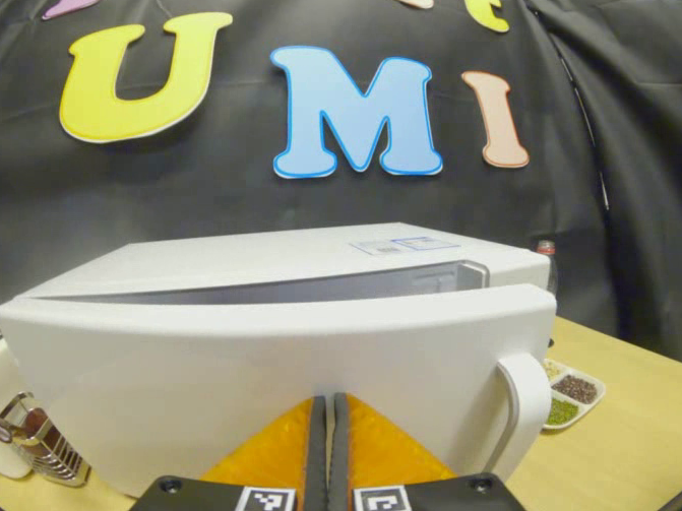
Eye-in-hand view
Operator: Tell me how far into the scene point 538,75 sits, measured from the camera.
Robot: It's about 77.6 centimeters away.
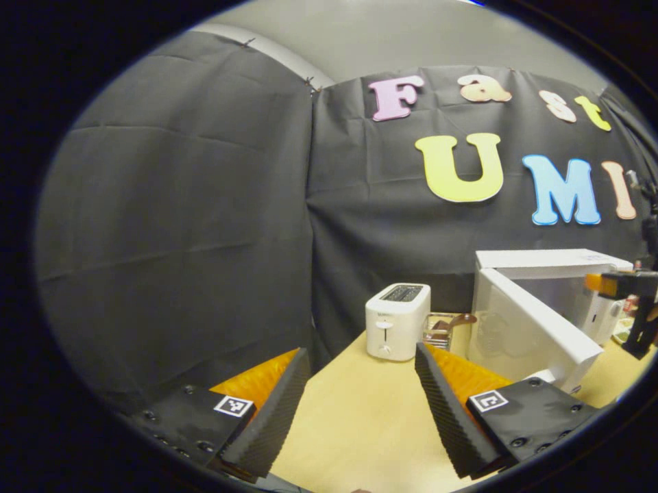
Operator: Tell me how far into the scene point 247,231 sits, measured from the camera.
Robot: It's about 70.1 centimeters away.
